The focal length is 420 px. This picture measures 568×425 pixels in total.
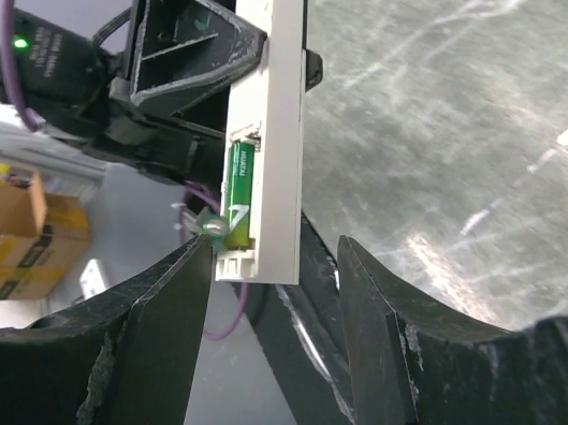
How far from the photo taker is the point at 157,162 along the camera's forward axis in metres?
0.41

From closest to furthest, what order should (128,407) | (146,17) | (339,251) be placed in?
(128,407), (339,251), (146,17)

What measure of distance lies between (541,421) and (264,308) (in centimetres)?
41.7

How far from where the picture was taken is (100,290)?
0.65 m

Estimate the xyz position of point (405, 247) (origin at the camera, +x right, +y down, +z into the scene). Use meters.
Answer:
(0.102, 0.029, 0.356)

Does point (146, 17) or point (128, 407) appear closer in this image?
point (128, 407)

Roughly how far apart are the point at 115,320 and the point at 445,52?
0.38 m

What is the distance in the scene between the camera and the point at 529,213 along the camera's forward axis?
0.979ft

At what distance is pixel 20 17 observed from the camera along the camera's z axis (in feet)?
0.82

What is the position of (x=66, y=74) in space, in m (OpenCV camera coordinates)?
(-0.140, -0.089, 0.267)

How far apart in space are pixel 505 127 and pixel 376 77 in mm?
138

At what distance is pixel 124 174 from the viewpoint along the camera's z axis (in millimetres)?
710

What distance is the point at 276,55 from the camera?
6.59 inches

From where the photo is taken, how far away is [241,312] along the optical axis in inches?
17.77

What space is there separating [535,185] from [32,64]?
346mm

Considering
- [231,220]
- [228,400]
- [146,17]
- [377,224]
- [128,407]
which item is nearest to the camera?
[128,407]

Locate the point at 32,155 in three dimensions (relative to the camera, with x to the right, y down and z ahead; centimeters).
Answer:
(-38.1, -8.7, 63.6)

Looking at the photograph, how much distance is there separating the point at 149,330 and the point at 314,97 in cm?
41.0

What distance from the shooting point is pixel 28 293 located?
78.0 centimetres

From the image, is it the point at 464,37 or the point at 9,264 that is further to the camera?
the point at 9,264

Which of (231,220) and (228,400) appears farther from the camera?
(228,400)

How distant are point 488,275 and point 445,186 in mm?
78

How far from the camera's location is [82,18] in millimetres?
593
